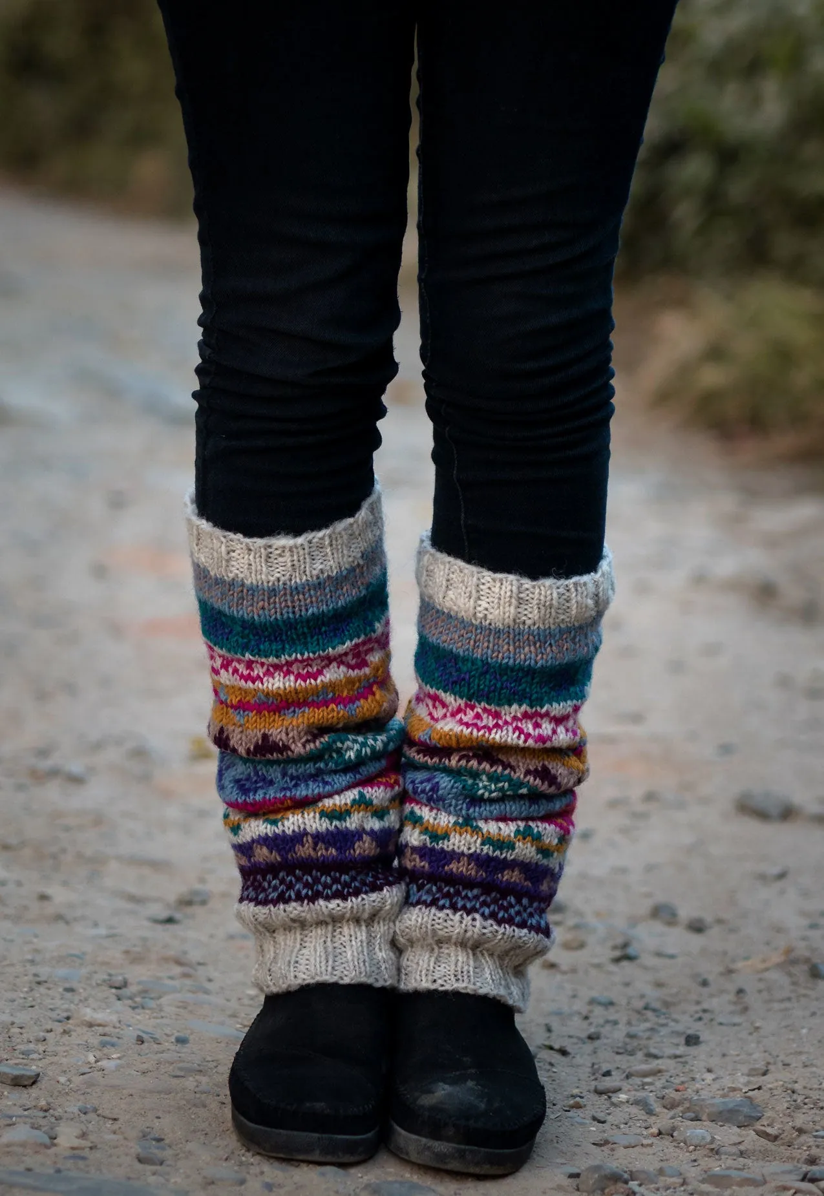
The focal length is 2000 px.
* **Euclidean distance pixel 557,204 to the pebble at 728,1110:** 0.66 meters
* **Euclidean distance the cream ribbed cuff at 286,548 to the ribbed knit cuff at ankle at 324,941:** 0.29 meters
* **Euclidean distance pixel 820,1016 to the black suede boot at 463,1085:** 0.40 meters
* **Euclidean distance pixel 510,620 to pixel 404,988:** 0.28 meters
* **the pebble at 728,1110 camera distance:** 1.46 meters
